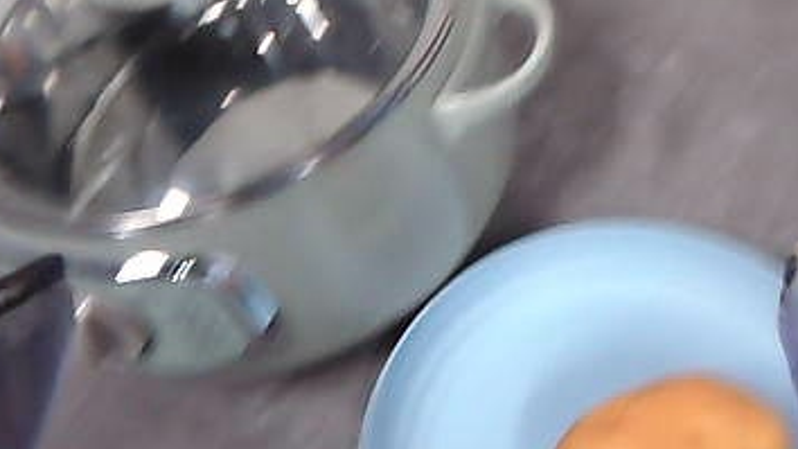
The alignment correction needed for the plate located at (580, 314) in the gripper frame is 6.5 centimetres to the right and 17.7 centimetres down.
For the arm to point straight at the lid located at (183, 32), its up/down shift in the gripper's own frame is 9.6 centimetres down.
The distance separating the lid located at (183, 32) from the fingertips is 43.0 centimetres.
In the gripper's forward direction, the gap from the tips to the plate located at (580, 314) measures 25.6 centimetres.
